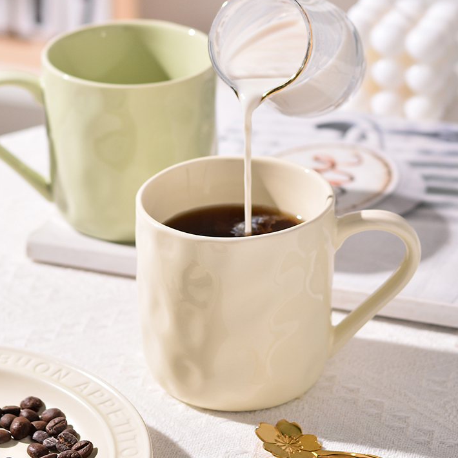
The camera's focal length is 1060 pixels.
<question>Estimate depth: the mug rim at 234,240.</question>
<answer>431 millimetres</answer>
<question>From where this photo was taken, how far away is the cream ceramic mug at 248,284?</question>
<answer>439 millimetres</answer>
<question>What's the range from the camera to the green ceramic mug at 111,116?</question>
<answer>549 millimetres</answer>
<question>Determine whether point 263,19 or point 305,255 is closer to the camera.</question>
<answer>Point 305,255</answer>
